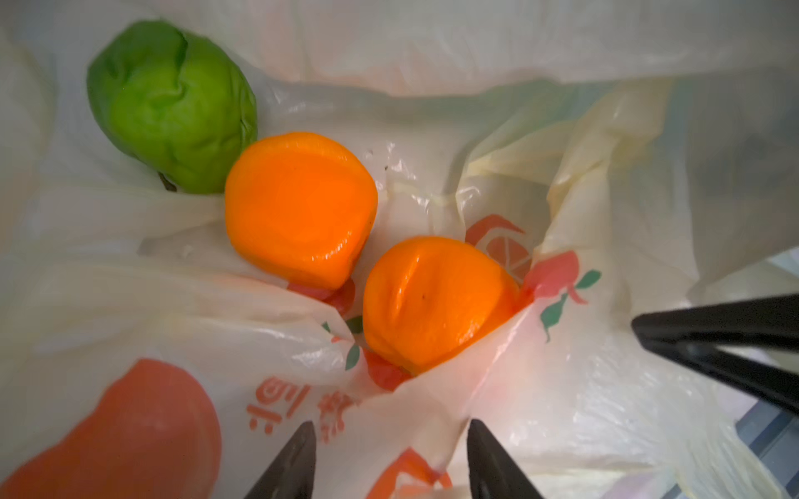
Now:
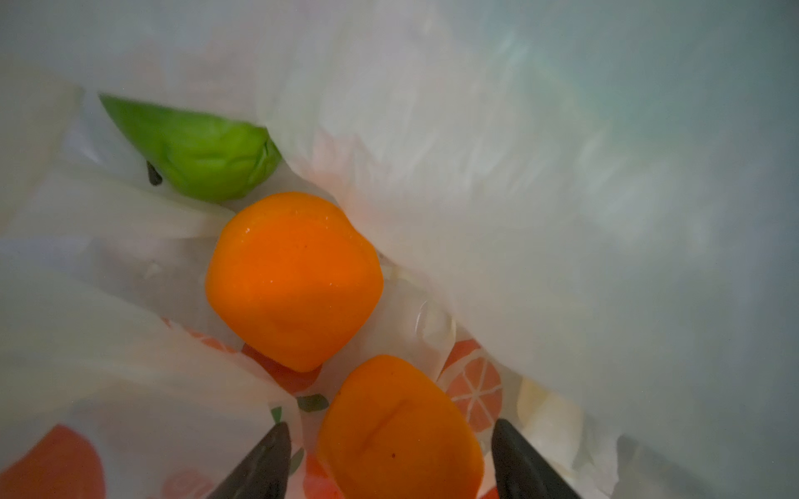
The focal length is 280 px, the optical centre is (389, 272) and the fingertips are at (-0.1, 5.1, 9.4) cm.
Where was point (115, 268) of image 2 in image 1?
[158, 256]
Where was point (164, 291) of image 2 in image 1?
[202, 262]
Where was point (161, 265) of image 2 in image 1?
[193, 245]
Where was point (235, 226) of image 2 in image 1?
[233, 176]
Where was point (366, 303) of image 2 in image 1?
[366, 203]
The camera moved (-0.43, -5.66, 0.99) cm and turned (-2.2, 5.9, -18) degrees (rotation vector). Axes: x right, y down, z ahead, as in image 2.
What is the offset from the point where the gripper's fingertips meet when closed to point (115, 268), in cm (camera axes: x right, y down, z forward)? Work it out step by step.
In image 1: (158, 256)
Lens distortion: small
Corrected for the turn = (158, 256) rotated by (2.2, -5.9, 18) degrees = (123, 160)
Parallax in y = 160 − 268 = -108 px
Pixels from centre = 160 − 272 = -112 px
Depth = (focal length × move down − pixels from centre × move ahead) / parallax = (280 × (-5.66) − (-112) × 0.99) / (-108) = (-1584.8 − (-110.88)) / (-108) = -1473.92 / (-108) = 13.6 cm
Right of the camera = (x − centre x) × depth / focal length = (115 − 389) × 13.6 / 280 = -13.3 cm
Down from the camera = (y − centre y) × depth / focal length = (268 − 272) × 13.6 / 280 = -0.2 cm
From the fingertips = (right, down, depth) − fingertips = (-13.3, -0.2, 13.6) − (-0.1, 5.1, 9.4) = (-13.2, -5.3, 4.2) cm
Between the fingers? no
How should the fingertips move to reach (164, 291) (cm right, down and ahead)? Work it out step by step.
In image 1: (202, 262)
Lens distortion: small
Corrected for the turn = (202, 262) rotated by (2.2, -5.9, 18) degrees = (172, 183)
Parallax in y = 183 − 291 = -108 px
Pixels from centre = 183 − 272 = -89 px
Depth = (focal length × move down − pixels from centre × move ahead) / parallax = (280 × (-5.66) − (-89) × 0.99) / (-108) = (-1584.8 − (-88.11)) / (-108) = -1496.69 / (-108) = 13.9 cm
Right of the camera = (x − centre x) × depth / focal length = (164 − 389) × 13.9 / 280 = -11.2 cm
Down from the camera = (y − centre y) × depth / focal length = (291 − 272) × 13.9 / 280 = 0.9 cm
From the fingertips = (right, down, depth) − fingertips = (-11.2, 0.9, 13.9) − (-0.1, 5.1, 9.4) = (-11.1, -4.2, 4.5) cm
Between the fingers? no
